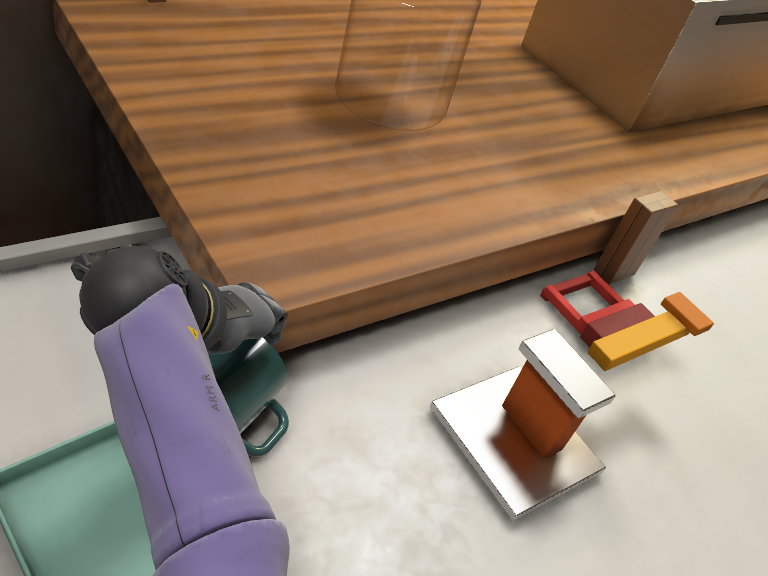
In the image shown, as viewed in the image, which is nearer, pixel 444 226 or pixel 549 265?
pixel 444 226

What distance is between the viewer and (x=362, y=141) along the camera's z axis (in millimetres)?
1039

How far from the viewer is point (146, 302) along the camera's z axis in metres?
0.473

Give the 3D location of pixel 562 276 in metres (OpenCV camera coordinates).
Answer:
(0.267, -0.017, 1.080)

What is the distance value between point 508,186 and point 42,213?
0.930 meters

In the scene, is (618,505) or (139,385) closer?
(139,385)

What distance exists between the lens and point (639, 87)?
1.198 meters

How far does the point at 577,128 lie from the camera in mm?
1209

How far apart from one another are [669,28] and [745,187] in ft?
1.002

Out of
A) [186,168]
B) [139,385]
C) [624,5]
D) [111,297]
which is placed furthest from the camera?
[624,5]

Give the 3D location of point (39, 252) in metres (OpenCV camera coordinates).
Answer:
(-0.409, -0.042, 0.858)

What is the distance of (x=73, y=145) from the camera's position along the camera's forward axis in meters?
1.353

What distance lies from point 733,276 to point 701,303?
11.6 cm

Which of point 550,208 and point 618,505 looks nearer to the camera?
point 618,505

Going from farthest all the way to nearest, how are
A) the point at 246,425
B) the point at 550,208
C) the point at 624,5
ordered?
the point at 624,5
the point at 550,208
the point at 246,425

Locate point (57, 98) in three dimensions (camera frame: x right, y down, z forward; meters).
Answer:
(-0.575, -0.334, 1.273)

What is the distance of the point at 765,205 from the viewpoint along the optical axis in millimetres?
1367

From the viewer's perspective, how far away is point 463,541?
0.737 meters

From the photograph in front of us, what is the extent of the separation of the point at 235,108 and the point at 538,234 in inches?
18.14

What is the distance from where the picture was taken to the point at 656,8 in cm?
113.8

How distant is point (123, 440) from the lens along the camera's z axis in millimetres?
432

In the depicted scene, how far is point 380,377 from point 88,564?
0.370 metres

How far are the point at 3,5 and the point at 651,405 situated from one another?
1123 mm
